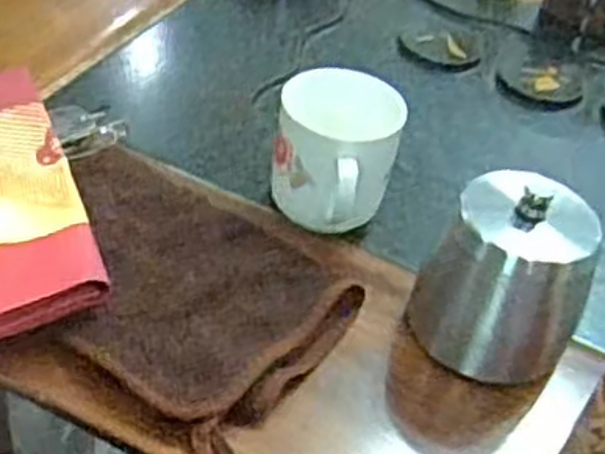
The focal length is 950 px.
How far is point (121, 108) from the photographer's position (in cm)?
65.2

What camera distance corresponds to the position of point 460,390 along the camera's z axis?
1.707 ft

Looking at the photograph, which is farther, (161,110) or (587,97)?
(587,97)

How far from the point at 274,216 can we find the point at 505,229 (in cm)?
15.4

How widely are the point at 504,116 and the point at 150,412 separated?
40.4 centimetres

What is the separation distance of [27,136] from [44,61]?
5.63 inches

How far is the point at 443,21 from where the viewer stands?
815 mm

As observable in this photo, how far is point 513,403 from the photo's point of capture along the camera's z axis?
20.49 inches

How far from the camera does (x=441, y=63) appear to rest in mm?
772

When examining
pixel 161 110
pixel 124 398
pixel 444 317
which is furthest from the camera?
pixel 161 110

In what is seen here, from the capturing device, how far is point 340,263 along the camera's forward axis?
0.563 metres

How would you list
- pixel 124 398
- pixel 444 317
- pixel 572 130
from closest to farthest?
1. pixel 124 398
2. pixel 444 317
3. pixel 572 130

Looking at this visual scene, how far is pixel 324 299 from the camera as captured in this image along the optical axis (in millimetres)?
512

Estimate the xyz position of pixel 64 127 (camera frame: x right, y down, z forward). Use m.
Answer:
(-0.156, -0.064, 0.620)

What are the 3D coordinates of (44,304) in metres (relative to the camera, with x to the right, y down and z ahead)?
(-0.130, 0.039, 0.469)

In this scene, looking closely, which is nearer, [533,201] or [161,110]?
[533,201]

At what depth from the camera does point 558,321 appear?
505mm

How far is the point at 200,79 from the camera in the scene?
2.275ft

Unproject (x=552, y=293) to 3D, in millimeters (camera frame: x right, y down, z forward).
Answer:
(127, 35, 494)

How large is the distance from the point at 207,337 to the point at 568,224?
0.190 m

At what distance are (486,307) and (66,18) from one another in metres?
0.419

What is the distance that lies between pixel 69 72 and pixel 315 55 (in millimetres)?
185

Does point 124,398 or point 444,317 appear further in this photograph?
point 444,317
